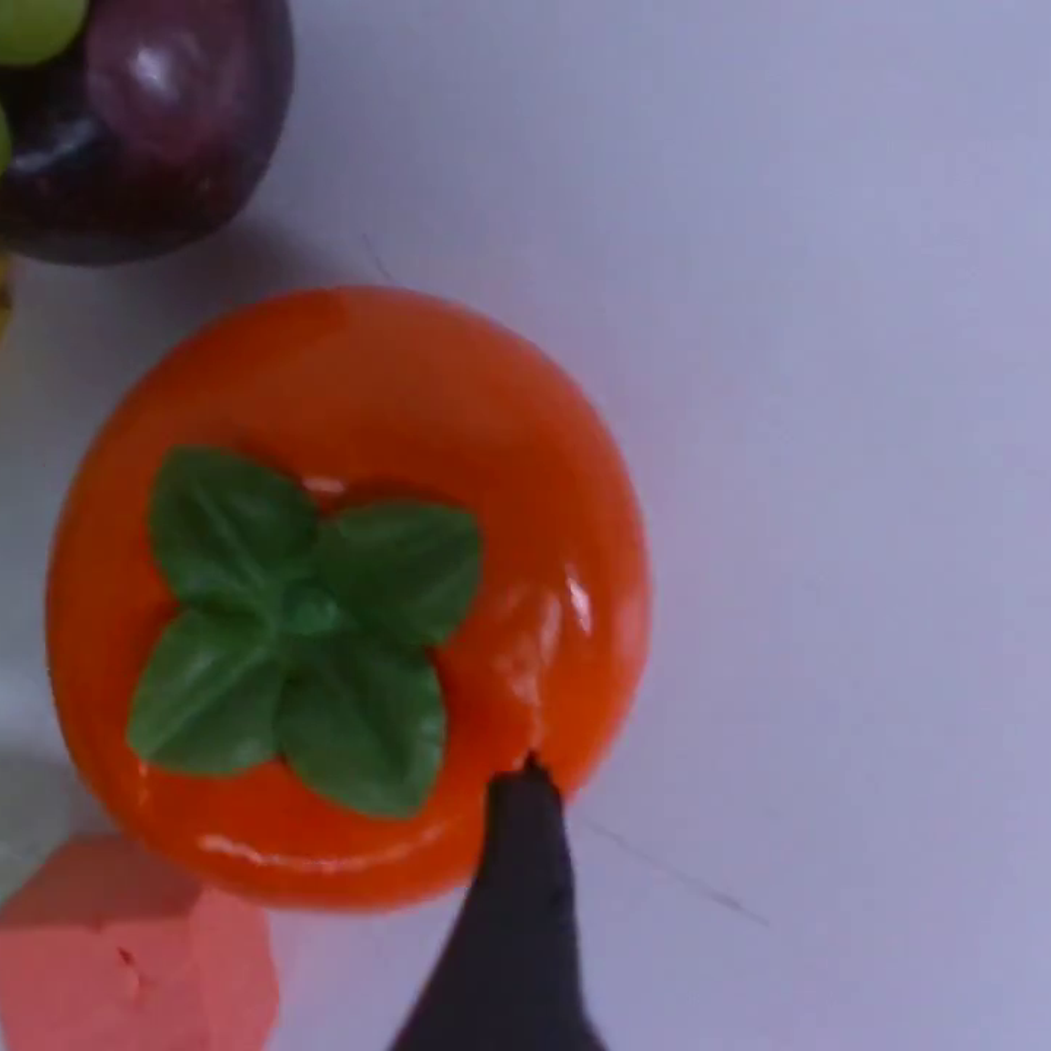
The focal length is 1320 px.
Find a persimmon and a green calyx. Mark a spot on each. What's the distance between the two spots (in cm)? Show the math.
Persimmon: pixel (361, 384), depth ≈ 17.0 cm
Green calyx: pixel (289, 673), depth ≈ 17.2 cm
Offset across the image ≈ 3.8 cm
Depth offset = 17.2 - 17.0 = 0.2 cm
Straight-line distance = √(offset across the image² + depth offset²) = √(3.8² + 0.2²) = 3.8 cm
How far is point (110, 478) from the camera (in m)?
0.181
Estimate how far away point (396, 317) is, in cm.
17.3
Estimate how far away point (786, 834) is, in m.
0.221
